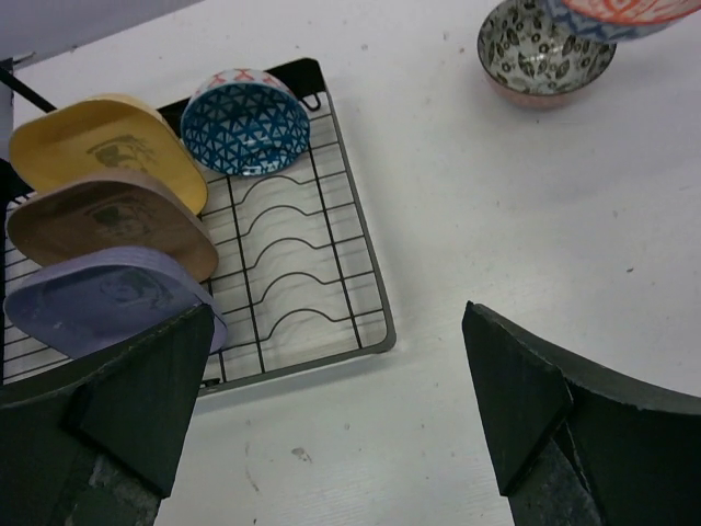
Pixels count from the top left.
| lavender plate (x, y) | [104, 301] |
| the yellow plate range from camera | 39.0 centimetres |
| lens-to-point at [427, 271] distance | 39.9 centimetres |
